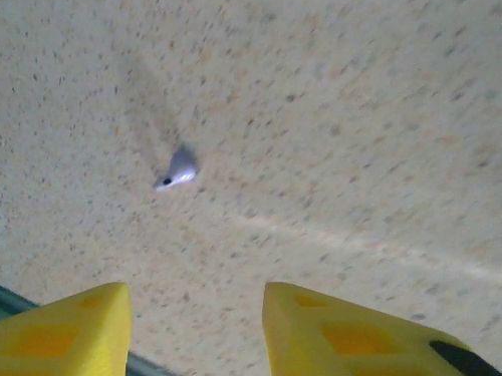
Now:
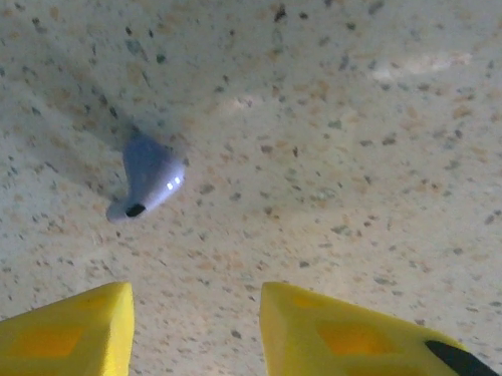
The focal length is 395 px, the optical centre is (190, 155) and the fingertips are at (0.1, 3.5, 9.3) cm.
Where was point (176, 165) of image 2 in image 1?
[194, 169]
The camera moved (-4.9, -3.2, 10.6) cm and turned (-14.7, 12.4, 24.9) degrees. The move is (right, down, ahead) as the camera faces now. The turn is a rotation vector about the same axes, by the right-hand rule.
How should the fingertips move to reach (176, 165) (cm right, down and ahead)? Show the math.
Match in image 1: (194, 169)
Lens distortion: small
Corrected for the turn = (194, 169) rotated by (14.7, -12.4, -24.9) degrees = (92, 84)
Shift in x = 92 - 176 = -84 px
Pixels from centre = 92 - 190 = -98 px
Depth = (focal length * move right - pixels from centre * move ahead) / shift = (395 * (-4.9) - (-98) * 10.6) / (-84) = (-1935.5 - (-1038.8)) / (-84) = -896.7 / (-84) = 10.7 cm
Right of the camera = (x - centre x) * depth / focal length = (176 - 190) * 10.7 / 395 = -0.4 cm
Down from the camera = (y - centre y) * depth / focal length = (165 - 155) * 10.7 / 395 = 0.3 cm
Offset = (right, down, depth) - fingertips = (-0.4, 0.3, 10.7) - (0.1, 3.5, 9.3) = (-0.5, -3.2, 1.4) cm
Between the fingers? no
